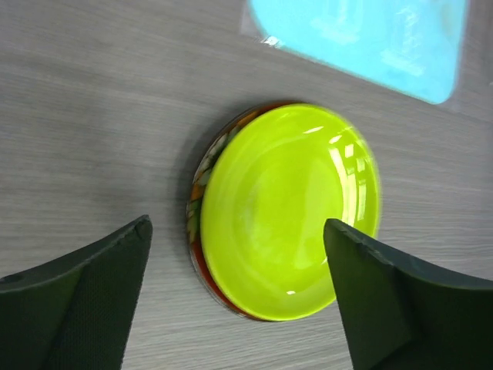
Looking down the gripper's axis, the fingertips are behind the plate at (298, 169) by 0.07 m.
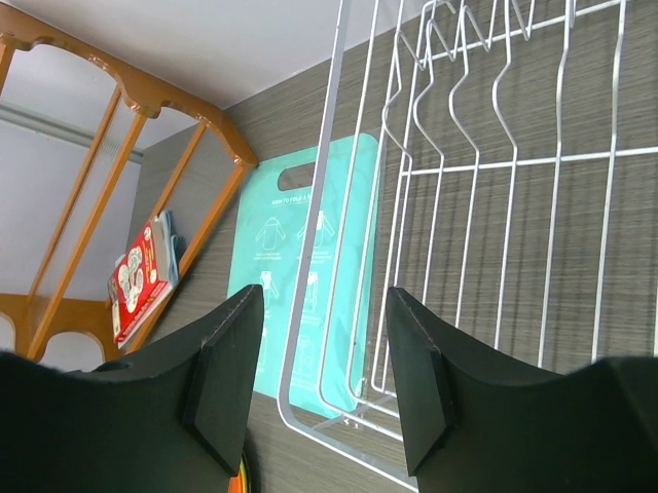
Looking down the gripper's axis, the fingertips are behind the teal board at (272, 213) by 0.29 m.
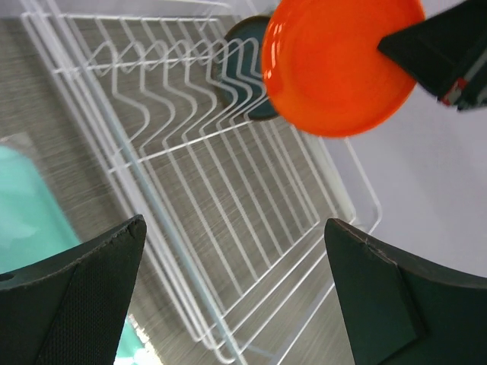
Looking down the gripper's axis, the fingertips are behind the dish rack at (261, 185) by 0.21 m.
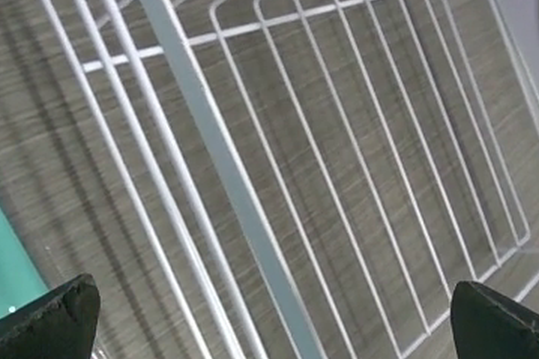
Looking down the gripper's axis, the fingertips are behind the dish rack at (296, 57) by 0.21 m.
